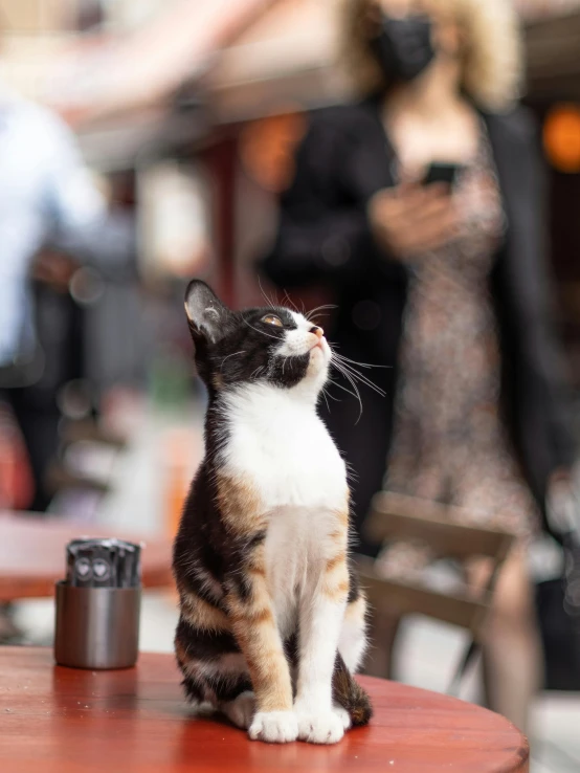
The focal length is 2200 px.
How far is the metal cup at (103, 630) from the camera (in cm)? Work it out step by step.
Edge pixels: (98, 587), (98, 669)
Actual size ≈ 10.8 cm
Size in pixels = 669 − 587 = 82 px
Distance = focal length × actual size ÷ size in pixels = 2200 × 10.8 ÷ 82 = 289.8 cm
